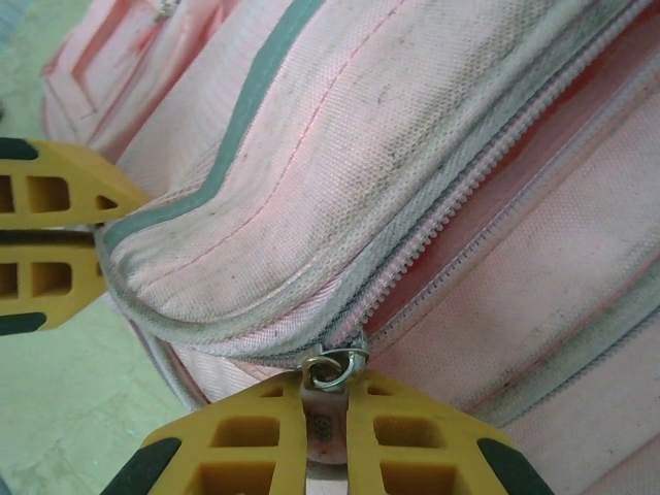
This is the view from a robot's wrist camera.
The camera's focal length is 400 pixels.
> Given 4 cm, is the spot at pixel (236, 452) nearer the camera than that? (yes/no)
No
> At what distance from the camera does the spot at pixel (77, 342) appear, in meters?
I'd estimate 0.316 m.
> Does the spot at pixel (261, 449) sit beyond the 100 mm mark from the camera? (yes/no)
No
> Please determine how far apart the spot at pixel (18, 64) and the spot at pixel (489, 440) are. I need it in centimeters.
Around 65.7 cm, point to point.
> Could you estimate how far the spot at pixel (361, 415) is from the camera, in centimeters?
Depth: 7.1 cm.
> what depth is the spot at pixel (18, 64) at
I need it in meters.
Looks like 0.500 m.
